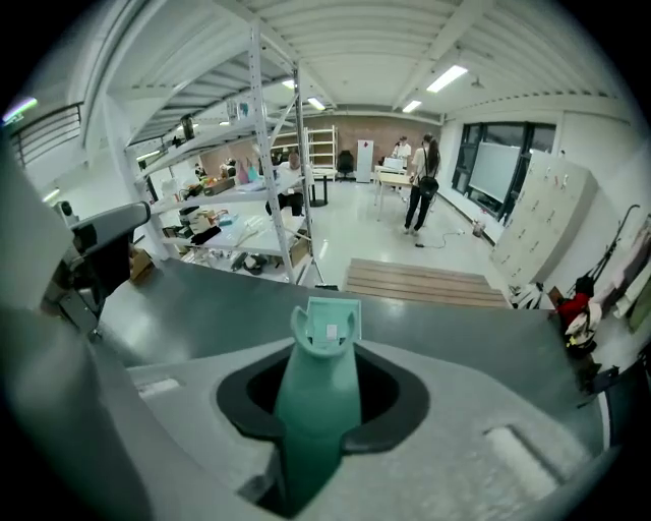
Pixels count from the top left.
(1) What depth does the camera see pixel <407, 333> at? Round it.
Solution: 0.9 m or so.
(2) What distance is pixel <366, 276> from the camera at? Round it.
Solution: 1.6 m or so.
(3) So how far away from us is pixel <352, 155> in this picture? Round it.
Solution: Its depth is about 5.0 m.
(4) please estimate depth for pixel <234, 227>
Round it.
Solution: It's roughly 1.5 m from the lens.
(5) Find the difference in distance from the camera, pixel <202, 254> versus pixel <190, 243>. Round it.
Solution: It's 0.5 m farther away.
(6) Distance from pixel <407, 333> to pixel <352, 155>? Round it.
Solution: Around 6.1 m, point to point.
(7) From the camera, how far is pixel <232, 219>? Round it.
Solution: Its depth is about 1.5 m.
